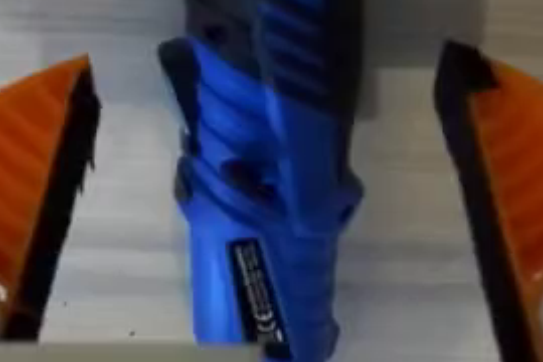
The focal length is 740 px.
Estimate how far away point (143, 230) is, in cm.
26.0
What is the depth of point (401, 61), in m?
0.23
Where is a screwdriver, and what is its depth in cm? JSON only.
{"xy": [262, 105], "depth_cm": 18.9}
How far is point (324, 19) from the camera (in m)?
0.18
